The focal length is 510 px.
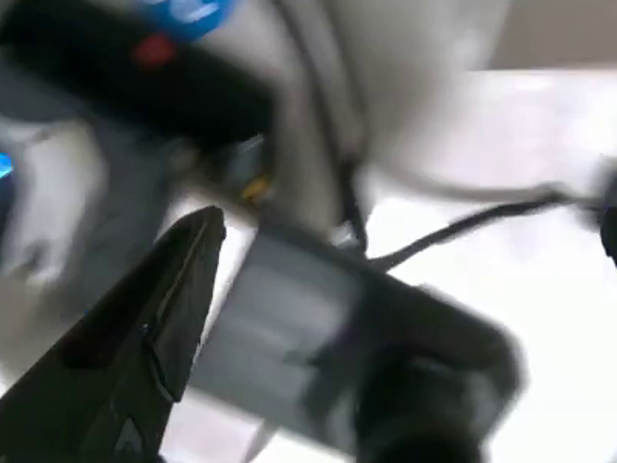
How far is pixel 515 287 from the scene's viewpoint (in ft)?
2.658

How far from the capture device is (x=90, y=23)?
1.766ft

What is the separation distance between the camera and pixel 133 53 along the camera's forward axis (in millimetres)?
541

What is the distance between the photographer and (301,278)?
0.362m

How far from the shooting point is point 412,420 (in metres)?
0.310

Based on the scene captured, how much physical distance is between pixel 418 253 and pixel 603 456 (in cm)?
53.8

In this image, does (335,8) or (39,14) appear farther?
(335,8)

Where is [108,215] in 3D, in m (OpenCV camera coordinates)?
(-0.138, -0.012, 0.379)

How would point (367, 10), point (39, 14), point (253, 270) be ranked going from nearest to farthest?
point (253, 270) → point (39, 14) → point (367, 10)

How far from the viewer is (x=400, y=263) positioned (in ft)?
2.710

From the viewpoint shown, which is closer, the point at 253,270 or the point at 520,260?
the point at 253,270

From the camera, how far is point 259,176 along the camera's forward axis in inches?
22.49

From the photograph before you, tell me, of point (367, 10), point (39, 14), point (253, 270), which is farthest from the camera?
point (367, 10)

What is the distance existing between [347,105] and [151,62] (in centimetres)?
31.9

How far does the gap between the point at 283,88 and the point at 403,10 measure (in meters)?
0.297

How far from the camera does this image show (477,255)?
0.806 metres

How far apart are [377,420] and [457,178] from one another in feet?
1.743

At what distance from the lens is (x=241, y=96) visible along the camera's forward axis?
542 millimetres

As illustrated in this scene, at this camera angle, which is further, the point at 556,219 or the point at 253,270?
the point at 556,219

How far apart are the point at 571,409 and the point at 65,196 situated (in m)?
0.878

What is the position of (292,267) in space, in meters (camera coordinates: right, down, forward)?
(-0.010, 0.025, 0.361)

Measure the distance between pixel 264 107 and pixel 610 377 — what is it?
0.751 meters

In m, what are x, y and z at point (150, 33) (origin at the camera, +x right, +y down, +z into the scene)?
(-0.154, -0.198, 0.531)
